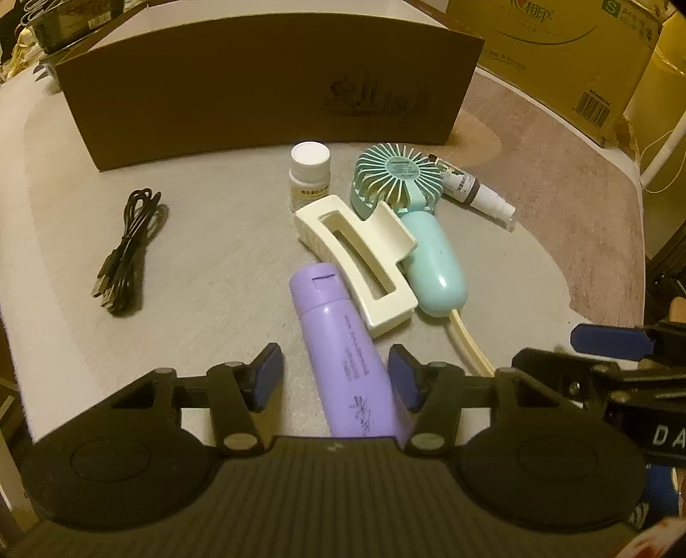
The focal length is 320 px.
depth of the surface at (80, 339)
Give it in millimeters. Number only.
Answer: 156
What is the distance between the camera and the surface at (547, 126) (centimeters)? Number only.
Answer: 35.7
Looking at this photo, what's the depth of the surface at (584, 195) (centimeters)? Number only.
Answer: 28.2
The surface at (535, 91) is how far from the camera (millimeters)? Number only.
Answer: 397
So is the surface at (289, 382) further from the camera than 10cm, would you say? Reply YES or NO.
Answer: YES
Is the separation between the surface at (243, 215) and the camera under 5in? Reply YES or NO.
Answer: NO
